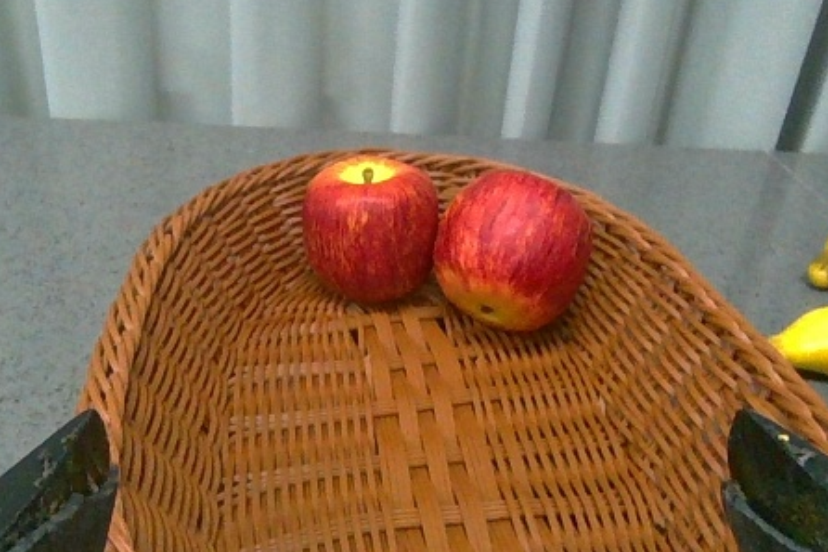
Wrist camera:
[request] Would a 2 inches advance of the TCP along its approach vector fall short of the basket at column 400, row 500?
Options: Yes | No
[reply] Yes
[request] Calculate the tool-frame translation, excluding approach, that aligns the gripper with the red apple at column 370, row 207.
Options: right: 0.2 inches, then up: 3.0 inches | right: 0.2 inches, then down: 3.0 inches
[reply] right: 0.2 inches, then down: 3.0 inches
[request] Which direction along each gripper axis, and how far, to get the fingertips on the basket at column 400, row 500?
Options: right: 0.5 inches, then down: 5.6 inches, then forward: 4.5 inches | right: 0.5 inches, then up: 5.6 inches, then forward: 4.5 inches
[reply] right: 0.5 inches, then down: 5.6 inches, then forward: 4.5 inches
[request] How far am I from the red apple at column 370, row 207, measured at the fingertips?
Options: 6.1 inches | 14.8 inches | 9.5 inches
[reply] 9.5 inches
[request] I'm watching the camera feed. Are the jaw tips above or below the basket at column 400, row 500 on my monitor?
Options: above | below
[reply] above
